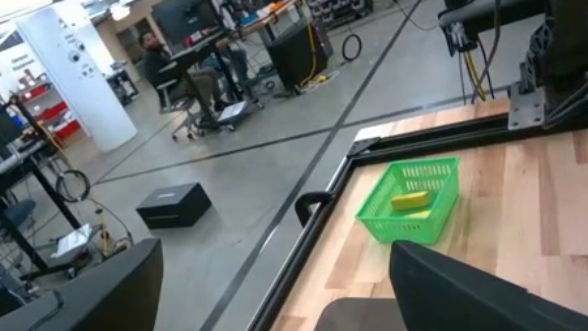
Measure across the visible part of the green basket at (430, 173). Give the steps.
Real span ≈ 12.4 cm
Opposite edges: (365, 200), (455, 200)
Span in pixels = 455 − 365 = 90 px
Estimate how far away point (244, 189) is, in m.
3.03
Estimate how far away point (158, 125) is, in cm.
547.0
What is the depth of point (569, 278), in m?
0.42
